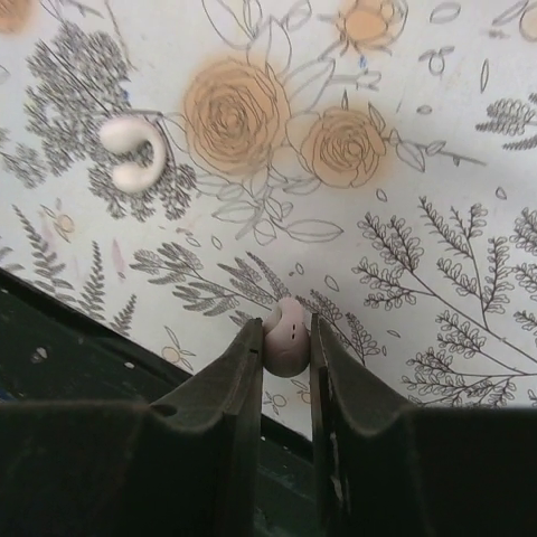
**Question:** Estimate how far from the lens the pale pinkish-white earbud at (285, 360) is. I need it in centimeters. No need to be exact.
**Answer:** 13

